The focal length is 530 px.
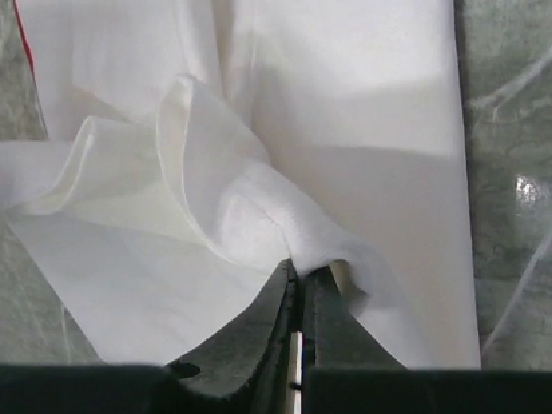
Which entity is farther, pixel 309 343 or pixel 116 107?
pixel 116 107

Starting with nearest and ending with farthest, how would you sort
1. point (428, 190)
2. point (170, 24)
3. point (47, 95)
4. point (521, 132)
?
point (521, 132) < point (428, 190) < point (170, 24) < point (47, 95)

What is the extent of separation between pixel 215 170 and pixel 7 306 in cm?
39.4

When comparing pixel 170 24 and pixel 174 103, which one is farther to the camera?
pixel 170 24

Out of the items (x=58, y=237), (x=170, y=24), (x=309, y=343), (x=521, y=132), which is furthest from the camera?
(x=58, y=237)

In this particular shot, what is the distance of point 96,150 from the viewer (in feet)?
0.718

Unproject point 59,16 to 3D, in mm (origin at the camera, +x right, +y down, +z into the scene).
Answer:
(-110, -98, 278)

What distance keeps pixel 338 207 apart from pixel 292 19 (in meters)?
0.076

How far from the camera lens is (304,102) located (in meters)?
0.208

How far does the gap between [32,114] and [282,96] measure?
209 millimetres

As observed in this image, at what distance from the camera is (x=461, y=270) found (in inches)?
7.49

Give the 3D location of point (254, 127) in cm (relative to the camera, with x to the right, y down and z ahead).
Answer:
(-0.9, -3.4, 22.8)

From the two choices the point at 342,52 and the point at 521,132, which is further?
the point at 342,52

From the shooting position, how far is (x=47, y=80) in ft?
0.983

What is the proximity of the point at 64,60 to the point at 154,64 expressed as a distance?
0.069 m

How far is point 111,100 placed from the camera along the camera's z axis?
275 millimetres

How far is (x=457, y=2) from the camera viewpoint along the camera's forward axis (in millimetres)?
164

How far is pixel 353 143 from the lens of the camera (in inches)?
7.90

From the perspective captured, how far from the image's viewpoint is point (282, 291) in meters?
0.117

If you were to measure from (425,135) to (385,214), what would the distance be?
1.44 inches

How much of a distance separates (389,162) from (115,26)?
151mm

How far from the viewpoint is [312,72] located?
20.1 cm

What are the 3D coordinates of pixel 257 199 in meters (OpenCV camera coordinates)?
(-0.006, -0.003, 0.189)
